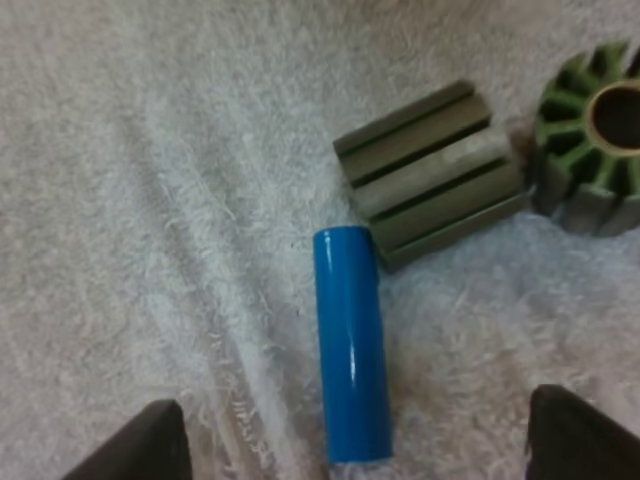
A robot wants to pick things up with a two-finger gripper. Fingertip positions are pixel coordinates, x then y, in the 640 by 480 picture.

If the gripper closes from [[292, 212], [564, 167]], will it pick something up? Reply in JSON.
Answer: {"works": false, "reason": "blocked"}

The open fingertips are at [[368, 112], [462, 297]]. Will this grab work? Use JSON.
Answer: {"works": true}

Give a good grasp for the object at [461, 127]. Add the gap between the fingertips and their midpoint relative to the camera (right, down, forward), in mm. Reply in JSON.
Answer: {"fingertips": [[377, 82], [477, 319]], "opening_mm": 79, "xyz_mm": [27, -17, 179]}

